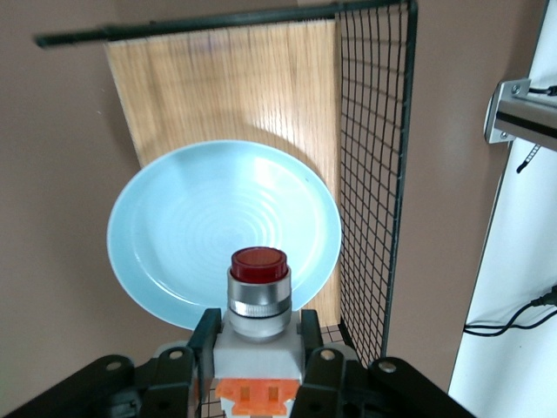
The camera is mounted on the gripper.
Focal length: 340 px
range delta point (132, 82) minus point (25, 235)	-20.4 cm.
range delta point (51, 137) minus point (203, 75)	15.0 cm.
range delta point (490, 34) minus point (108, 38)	25.9 cm.
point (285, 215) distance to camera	28.6 cm.
